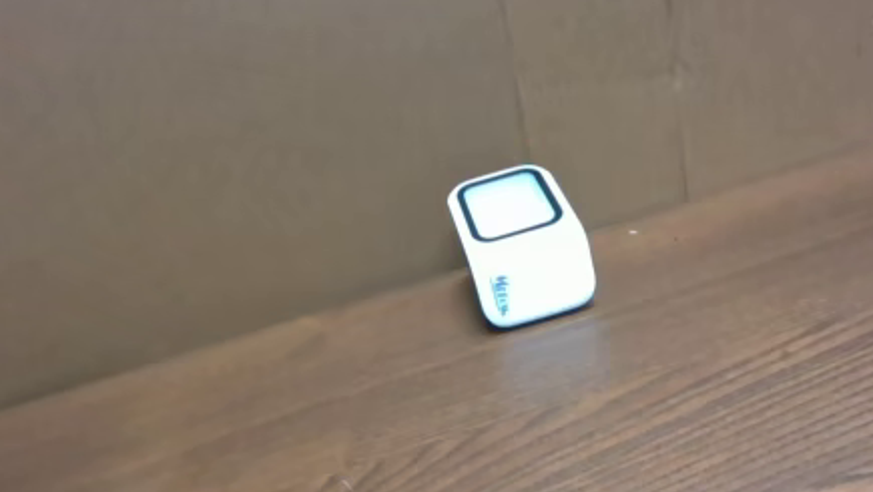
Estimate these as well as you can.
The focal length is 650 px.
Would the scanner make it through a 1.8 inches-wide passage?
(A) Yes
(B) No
B
